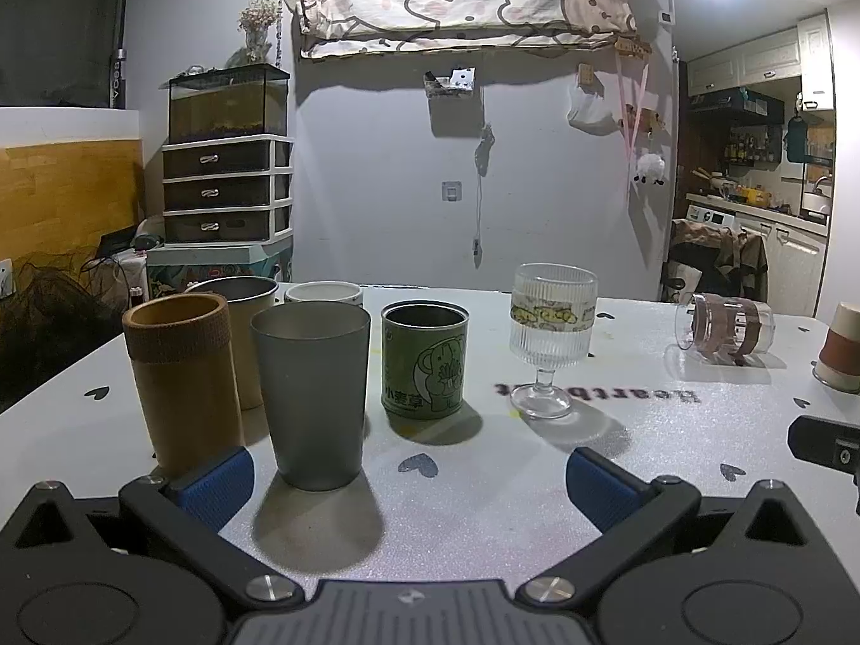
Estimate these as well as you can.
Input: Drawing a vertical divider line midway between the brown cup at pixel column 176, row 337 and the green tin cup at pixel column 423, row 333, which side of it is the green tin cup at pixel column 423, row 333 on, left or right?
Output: Right
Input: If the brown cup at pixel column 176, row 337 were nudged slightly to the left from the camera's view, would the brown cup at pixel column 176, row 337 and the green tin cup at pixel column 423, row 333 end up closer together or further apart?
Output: Further apart
